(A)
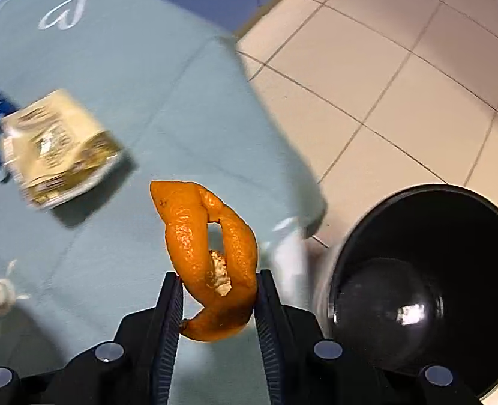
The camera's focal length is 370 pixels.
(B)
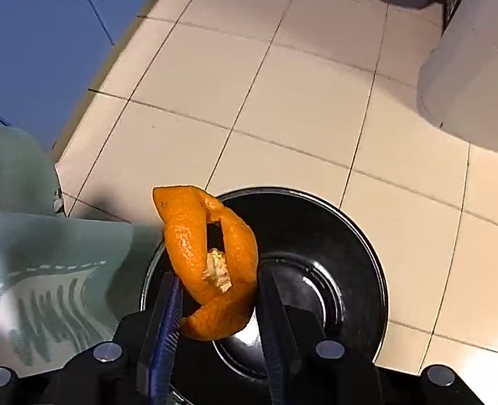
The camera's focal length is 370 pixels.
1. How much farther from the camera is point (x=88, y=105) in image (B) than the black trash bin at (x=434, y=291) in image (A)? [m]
0.413 m
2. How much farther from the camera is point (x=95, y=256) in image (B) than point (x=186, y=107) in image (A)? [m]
0.100 m
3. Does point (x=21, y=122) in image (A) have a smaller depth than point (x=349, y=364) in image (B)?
no
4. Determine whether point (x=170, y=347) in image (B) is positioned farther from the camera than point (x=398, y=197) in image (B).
no
